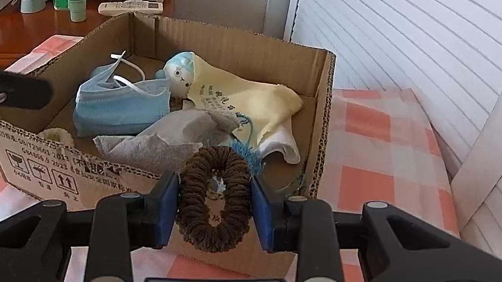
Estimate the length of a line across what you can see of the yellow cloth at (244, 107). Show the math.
Physical size ~ 10.0 cm
Edge pixels: (189, 88), (284, 121)
Size in the image = sqrt((284 - 189)**2 + (121 - 88)**2) = 101 px
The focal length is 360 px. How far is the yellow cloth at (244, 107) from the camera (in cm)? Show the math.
Depth = focal length * physical size / size in the image = 360 * 10.0 / 101 = 35.6 cm
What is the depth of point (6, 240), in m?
0.077
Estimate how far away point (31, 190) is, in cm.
25.8
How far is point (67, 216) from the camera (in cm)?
9.6
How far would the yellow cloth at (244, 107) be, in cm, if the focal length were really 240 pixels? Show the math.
Depth = focal length * physical size / size in the image = 240 * 10.0 / 101 = 23.8 cm
